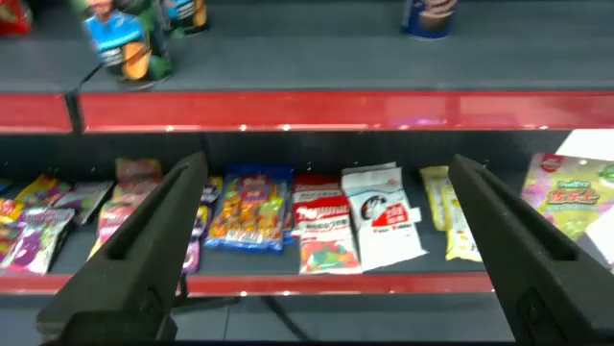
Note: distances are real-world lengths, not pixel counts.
How far does the spot at (461, 253) sit from the spot at (554, 162)? -> approx. 242 millimeters
How much larger is the depth of the spot at (554, 162) than that of the spot at (477, 117)? -> approx. 256 millimeters
Checking: how far is the spot at (26, 37) from my camera right now? -> approx. 452 millimeters
which is nearer, the spot at (413, 230) or the spot at (29, 117) -> the spot at (29, 117)
Need the closer of the spot at (461, 253) and the spot at (128, 91) to the camera. -> the spot at (128, 91)
Measure the spot at (29, 117) to the spot at (128, 91), straight line. -> approx. 121 millimeters
